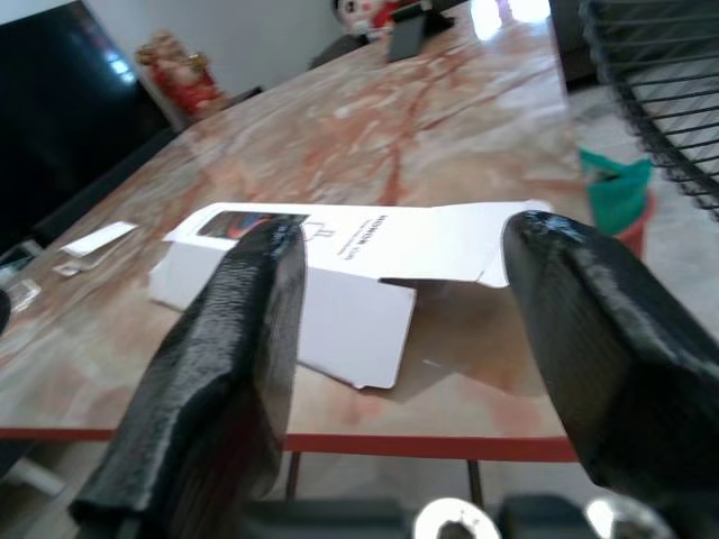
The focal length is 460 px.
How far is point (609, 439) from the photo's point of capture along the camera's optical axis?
0.065 m

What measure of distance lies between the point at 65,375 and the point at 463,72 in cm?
51.4

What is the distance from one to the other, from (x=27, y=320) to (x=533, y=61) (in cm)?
65.7

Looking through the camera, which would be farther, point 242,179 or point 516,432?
point 242,179

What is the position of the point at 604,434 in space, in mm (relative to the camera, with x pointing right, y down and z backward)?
(35, 24, -66)

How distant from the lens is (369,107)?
584 mm

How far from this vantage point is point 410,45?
2.318 feet

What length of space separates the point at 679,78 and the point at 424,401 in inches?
7.03

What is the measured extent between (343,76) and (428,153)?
503 millimetres

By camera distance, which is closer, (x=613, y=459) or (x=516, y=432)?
(x=613, y=459)

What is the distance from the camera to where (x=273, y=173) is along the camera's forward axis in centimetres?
54.8

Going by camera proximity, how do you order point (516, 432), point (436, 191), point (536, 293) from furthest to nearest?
point (436, 191) > point (516, 432) > point (536, 293)

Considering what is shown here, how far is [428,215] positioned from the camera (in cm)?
25.8

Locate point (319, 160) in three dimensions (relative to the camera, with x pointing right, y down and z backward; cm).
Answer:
(-4.5, -11.7, -50.7)

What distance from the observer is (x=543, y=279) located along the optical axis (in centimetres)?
7.9

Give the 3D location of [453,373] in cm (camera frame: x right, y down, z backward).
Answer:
(4.2, 4.9, -20.8)

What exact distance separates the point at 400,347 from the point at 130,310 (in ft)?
1.036

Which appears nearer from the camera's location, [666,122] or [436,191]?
[666,122]

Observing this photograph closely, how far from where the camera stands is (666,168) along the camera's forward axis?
225mm

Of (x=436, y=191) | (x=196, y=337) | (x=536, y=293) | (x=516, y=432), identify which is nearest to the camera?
(x=196, y=337)

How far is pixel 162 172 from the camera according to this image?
2.954 ft

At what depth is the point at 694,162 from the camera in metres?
0.213

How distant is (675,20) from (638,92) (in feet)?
0.103
